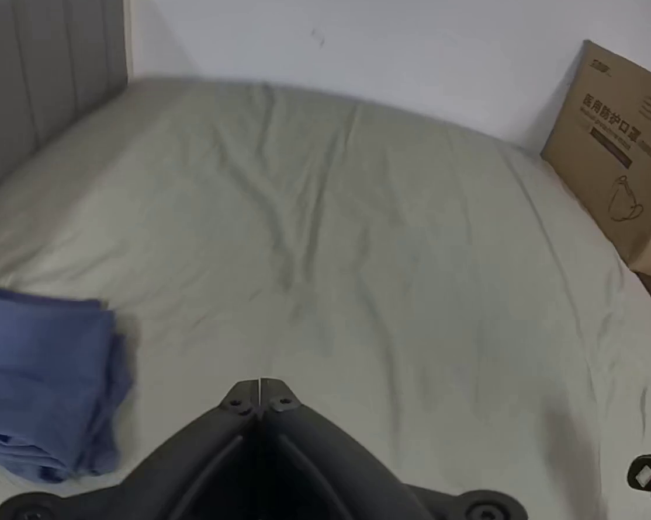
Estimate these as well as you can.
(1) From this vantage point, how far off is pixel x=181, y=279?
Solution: Approximately 353 millimetres
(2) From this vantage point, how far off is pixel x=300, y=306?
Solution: Approximately 368 millimetres
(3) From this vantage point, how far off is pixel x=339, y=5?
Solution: Approximately 774 millimetres
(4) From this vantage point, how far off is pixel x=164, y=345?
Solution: Approximately 292 millimetres
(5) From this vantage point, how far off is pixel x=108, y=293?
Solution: Approximately 312 millimetres
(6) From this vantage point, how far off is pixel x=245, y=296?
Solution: Approximately 359 millimetres
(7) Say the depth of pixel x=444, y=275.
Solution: Approximately 464 millimetres
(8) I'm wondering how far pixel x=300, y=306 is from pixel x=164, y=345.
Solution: Approximately 152 millimetres
